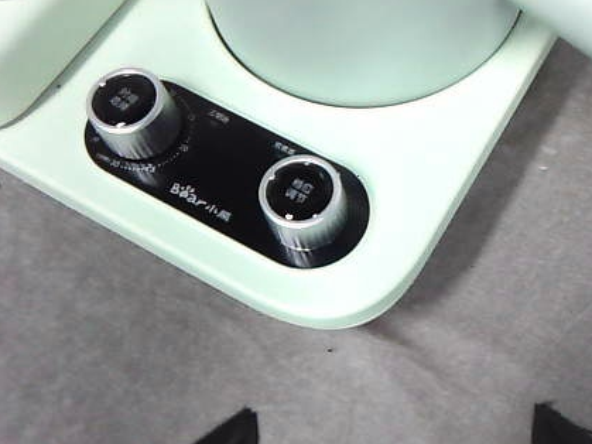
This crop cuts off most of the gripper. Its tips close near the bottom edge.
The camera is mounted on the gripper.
wrist-cam vertical offset from the tool axis to the steamer at (352, 21)	Up: 0.074 m.
the steamer at (352, 21) lateral side vs the fingertips	Left.
depth to the steamer at (352, 21)	0.235 m.
